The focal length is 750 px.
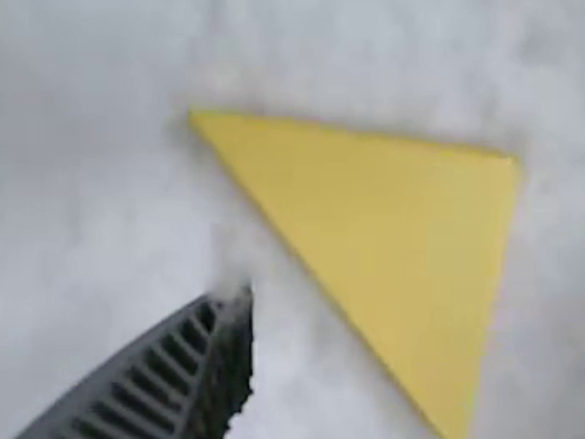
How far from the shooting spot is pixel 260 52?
15.0 cm

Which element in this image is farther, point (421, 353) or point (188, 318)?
point (421, 353)

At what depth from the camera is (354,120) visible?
0.154 metres

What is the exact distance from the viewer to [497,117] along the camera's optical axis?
6.15 inches

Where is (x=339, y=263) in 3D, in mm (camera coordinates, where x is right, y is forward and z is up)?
(10, 155, -9)

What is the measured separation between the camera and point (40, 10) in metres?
0.140

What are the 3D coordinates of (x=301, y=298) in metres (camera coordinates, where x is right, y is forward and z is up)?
(0.002, 0.161, -0.017)

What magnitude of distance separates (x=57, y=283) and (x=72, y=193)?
2.0cm

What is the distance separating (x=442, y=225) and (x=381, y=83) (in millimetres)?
31

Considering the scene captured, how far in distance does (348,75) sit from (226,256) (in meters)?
0.045

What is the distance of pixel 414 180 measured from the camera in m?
0.153

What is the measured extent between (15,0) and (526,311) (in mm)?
122

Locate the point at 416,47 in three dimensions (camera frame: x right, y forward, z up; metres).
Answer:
(0.025, 0.151, 0.035)

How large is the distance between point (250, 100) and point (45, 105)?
41 millimetres

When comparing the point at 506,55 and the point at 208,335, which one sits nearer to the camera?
the point at 208,335

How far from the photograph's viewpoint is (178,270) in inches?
6.28

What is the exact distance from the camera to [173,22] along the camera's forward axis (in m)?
0.146

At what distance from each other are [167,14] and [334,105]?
3.8cm

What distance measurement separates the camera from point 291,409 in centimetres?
16.8

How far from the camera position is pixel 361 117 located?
154 mm

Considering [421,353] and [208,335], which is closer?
[208,335]
